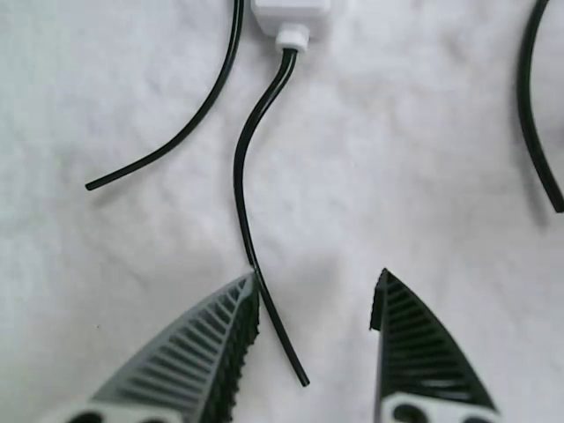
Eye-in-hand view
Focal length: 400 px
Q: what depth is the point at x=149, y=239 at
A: 14.8 cm.
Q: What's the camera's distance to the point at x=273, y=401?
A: 14.2 cm.
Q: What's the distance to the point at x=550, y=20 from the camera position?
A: 12.0 cm.
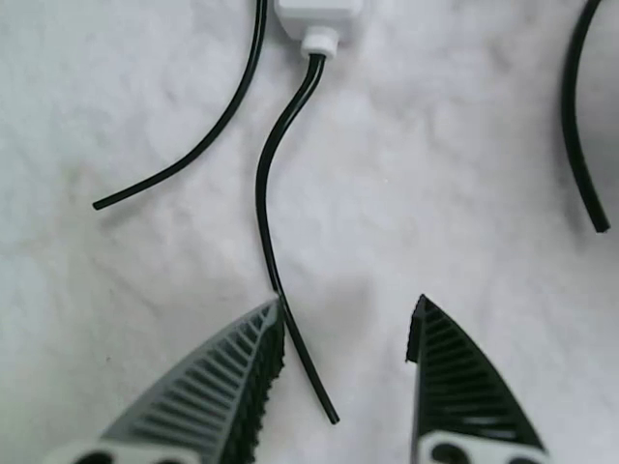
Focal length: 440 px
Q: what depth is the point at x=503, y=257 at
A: 12.8 cm.
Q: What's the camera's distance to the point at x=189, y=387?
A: 9.4 cm.
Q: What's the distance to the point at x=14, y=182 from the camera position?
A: 15.9 cm.
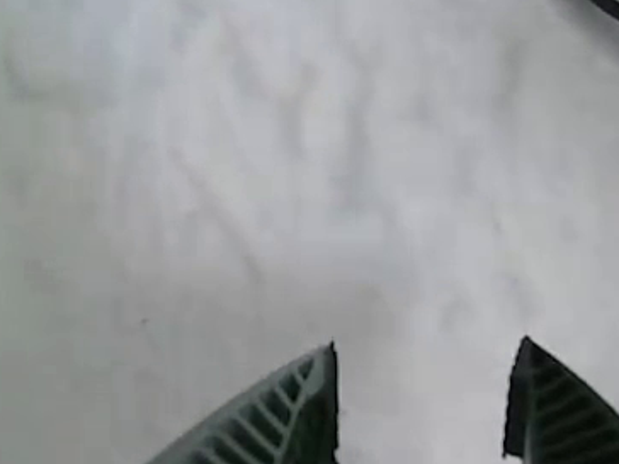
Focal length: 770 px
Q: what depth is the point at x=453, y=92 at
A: 14.8 cm.
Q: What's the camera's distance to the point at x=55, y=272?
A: 16.4 cm.
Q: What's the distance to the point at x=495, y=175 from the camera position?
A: 14.6 cm.
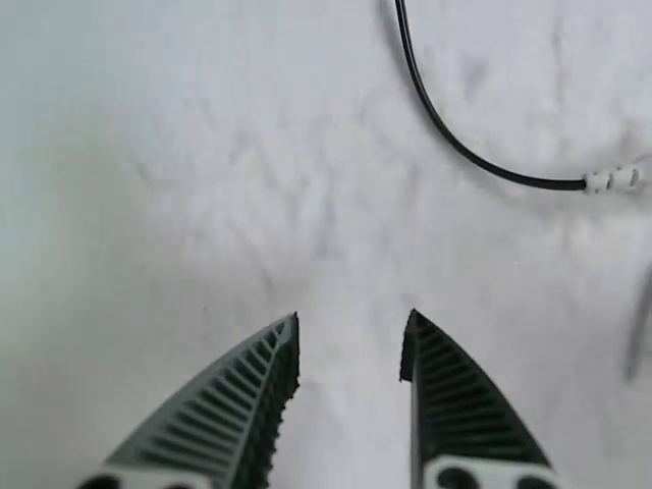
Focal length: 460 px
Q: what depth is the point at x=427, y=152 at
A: 16.7 cm.
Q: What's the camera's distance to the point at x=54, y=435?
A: 17.7 cm.
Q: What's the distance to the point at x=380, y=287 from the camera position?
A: 16.6 cm.
